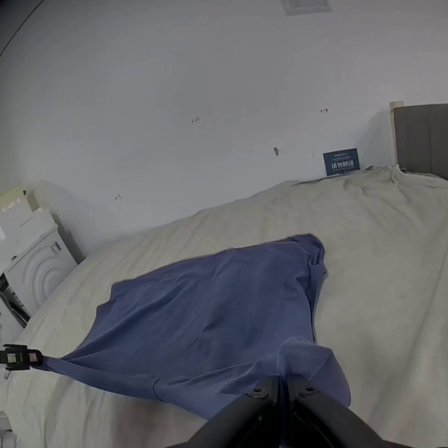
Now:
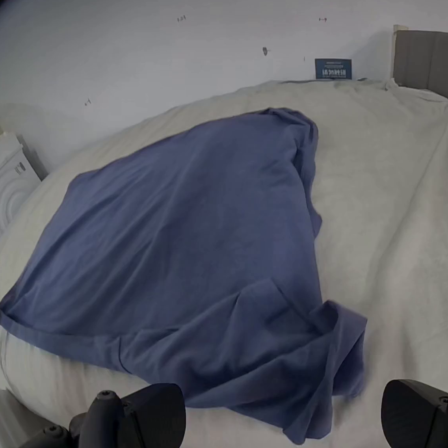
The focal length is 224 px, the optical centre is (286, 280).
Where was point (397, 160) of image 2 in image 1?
[404, 298]
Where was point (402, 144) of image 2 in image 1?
[410, 271]
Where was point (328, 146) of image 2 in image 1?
[341, 290]
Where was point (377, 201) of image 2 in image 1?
[383, 358]
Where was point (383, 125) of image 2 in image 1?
[392, 246]
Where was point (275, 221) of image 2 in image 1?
hidden
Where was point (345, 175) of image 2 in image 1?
[356, 329]
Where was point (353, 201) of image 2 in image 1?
[362, 361]
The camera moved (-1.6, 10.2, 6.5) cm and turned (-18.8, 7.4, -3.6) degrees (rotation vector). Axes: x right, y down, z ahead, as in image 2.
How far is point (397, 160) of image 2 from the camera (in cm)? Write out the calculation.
In image 1: (404, 298)
Lens distortion: too large to triangulate
Estimated depth ≈ 26.5 cm
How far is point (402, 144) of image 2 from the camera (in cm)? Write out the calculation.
In image 1: (410, 271)
Lens distortion: too large to triangulate
Estimated depth ≈ 29.1 cm
